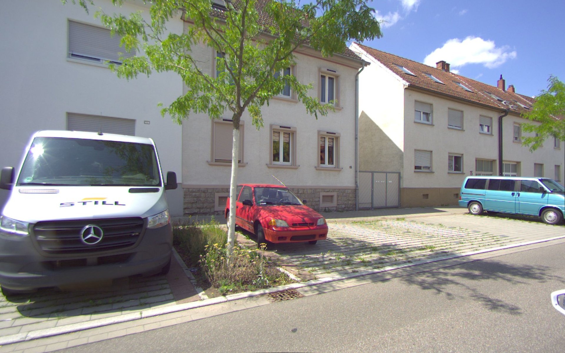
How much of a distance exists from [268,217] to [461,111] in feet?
64.2

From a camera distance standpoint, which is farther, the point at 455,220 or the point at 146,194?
the point at 455,220

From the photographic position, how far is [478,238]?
7.76m

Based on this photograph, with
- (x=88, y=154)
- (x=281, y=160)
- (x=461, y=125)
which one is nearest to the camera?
(x=88, y=154)

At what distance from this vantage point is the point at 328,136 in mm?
14524

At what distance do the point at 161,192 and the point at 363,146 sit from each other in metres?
17.3

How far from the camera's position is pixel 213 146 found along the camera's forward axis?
11.4m

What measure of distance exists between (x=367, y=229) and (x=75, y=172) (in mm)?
6992

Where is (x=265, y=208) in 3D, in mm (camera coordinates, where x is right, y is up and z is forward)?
(-417, -617, 6227)

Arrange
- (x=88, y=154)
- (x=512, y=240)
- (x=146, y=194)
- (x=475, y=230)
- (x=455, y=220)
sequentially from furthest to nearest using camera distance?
(x=455, y=220) > (x=475, y=230) > (x=512, y=240) > (x=88, y=154) > (x=146, y=194)

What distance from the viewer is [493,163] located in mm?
22319

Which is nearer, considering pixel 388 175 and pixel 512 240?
pixel 512 240

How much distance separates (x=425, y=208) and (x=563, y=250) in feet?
26.9

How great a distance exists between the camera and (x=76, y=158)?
512cm

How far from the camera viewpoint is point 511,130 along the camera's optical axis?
2414 cm

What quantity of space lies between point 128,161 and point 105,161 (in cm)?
38

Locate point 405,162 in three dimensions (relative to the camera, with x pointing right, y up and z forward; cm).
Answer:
(713, 89, 1709)

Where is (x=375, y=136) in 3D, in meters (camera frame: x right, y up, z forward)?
(5.91, 2.59, 18.81)

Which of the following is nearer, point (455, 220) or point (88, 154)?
point (88, 154)

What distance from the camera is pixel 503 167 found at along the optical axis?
2386 cm

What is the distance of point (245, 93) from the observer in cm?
516

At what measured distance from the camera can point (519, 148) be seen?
80.3 ft

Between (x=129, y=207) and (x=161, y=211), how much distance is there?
588 millimetres
